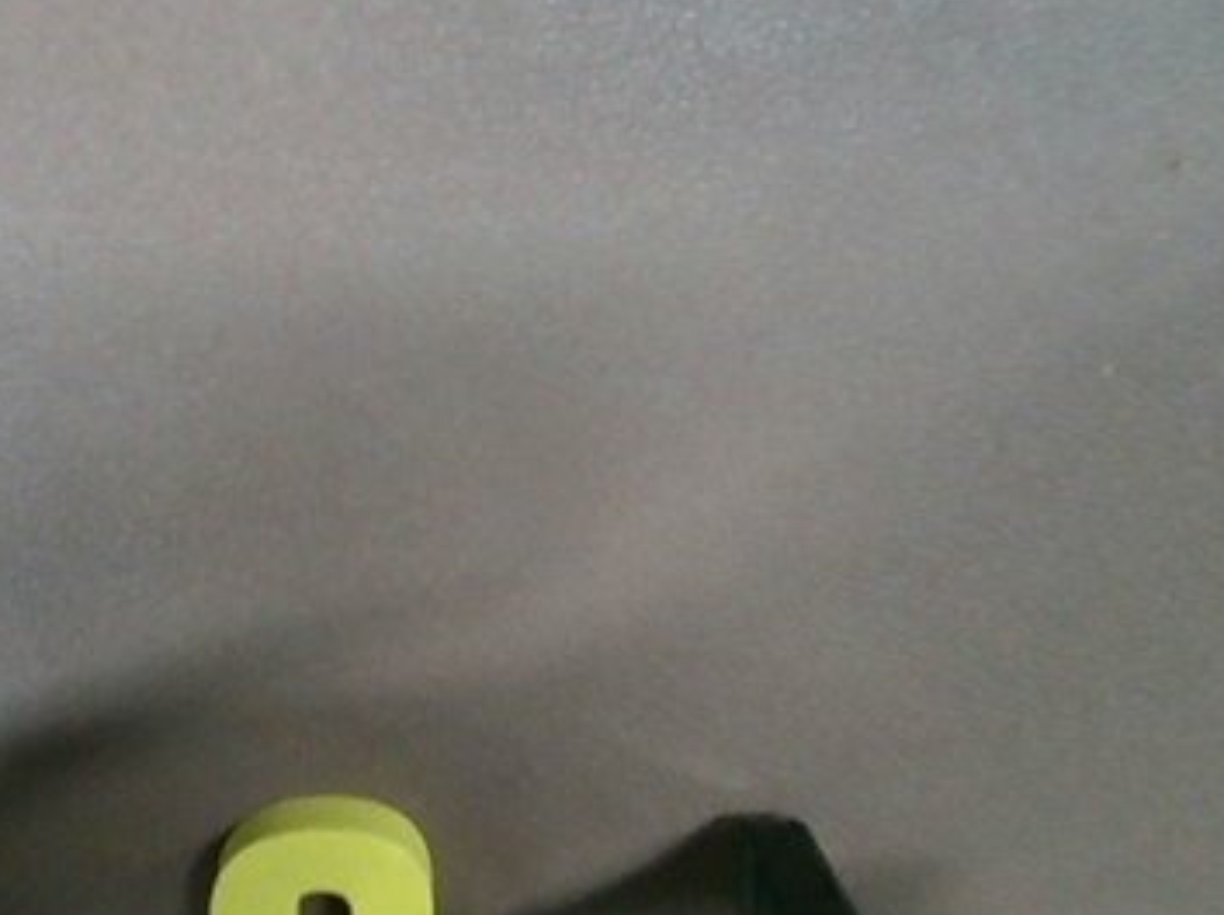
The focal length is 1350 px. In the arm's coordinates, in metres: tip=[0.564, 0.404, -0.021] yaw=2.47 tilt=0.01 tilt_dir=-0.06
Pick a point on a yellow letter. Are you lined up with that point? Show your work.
Yellow letter: pixel (324, 861)
Spot straight below the gripper: (345, 843)
Error right in the image ≈ -0.001 m
Error up in the image ≈ 0.011 m
Image right, in the arm's axes = (cos(yaw), sin(yaw)) = (cos(2.47), sin(2.47)) = (-0.783, 0.622)
Image up, in the arm's axes = (-sin(yaw), cos(yaw)) = (-0.622, -0.783)
Move = error right · image right + error up · image up = -0.001 · (-0.783, 0.622) + 0.011 · (-0.622, -0.783) = (-0.006, -0.009) m
New position = tip + move = (0.564, 0.404) + (-0.006, -0.009) = (0.558, 0.395) m
Distance to move = √((-0.006)² + (-0.009)²) = 0.011 m
Lined up (within 0.02 m)? 0.011 < 0.02, so yes
